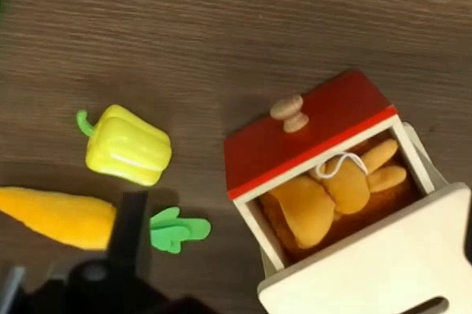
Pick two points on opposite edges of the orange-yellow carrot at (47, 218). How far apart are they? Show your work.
True size ≈ 3.6 cm
Opposite edges: (43, 235), (54, 191)
Apparent size = √((54 − 43)² + (235 − 191)²) = 45 px
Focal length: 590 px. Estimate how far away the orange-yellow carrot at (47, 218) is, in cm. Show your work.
Distance from the camera = focal length × true size / apparent size = 590 × 3.6 / 45 = 47.2 cm
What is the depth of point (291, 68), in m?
0.444
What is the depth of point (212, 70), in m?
0.443
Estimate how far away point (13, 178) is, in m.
0.480
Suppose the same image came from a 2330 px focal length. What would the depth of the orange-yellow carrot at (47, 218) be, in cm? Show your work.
Distance from the camera = focal length × true size / apparent size = 2330 × 3.6 / 45 = 186.4 cm
